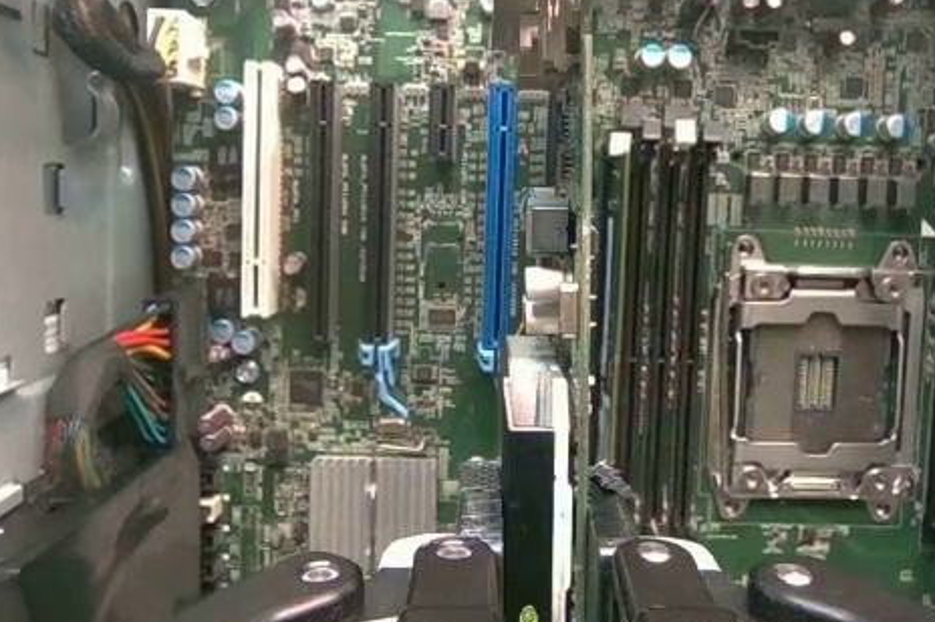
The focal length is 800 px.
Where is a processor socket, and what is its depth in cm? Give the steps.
Position in the image: (815, 355)
Edges: (811, 497), (820, 266)
Apparent size = √((820 - 811)² + (497 - 266)²) = 231 px
True size ≈ 8.4 cm
Depth = focal length · true size / apparent size = 800 · 8.4 / 231 = 29.1 cm
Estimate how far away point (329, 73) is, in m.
0.277
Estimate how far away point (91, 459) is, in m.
0.214
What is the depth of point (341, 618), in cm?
9.4
